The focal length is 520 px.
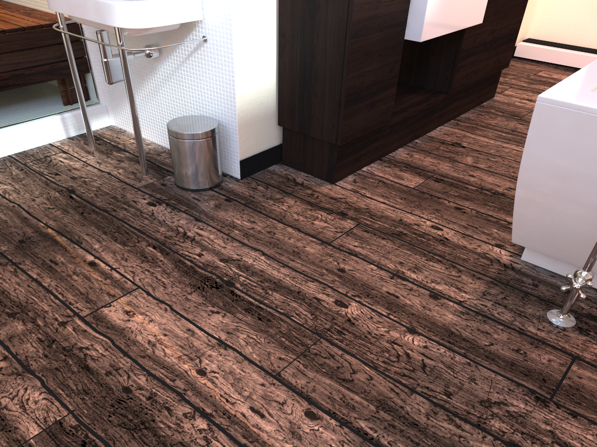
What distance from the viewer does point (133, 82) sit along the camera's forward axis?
2594 millimetres

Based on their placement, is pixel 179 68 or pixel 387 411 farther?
pixel 179 68

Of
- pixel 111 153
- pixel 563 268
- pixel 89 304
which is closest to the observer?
pixel 89 304

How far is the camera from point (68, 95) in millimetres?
2685

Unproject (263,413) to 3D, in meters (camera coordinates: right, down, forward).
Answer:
(-0.09, 0.44, 1.33)

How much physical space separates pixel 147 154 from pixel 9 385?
4.85 ft

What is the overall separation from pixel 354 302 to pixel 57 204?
4.38ft

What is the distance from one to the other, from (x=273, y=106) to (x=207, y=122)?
33 cm

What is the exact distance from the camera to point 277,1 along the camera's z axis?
212 centimetres

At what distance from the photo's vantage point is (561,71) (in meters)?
4.12

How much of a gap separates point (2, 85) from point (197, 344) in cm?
176

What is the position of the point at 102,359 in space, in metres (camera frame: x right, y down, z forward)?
(-0.55, 0.33, 1.46)

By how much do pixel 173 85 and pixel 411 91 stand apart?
1.33 meters

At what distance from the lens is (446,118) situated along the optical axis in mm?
3060

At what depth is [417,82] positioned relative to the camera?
299cm

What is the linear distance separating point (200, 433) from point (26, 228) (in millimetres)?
1209

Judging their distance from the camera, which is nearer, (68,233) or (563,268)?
(563,268)

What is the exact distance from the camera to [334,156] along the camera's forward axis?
2304mm

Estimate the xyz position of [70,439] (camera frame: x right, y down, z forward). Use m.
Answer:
(-0.56, 0.48, 1.26)

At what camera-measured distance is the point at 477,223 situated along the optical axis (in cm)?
213

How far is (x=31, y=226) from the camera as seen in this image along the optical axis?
201cm

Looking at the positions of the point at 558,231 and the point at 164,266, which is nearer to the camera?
the point at 558,231

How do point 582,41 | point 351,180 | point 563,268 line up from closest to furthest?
point 563,268
point 351,180
point 582,41
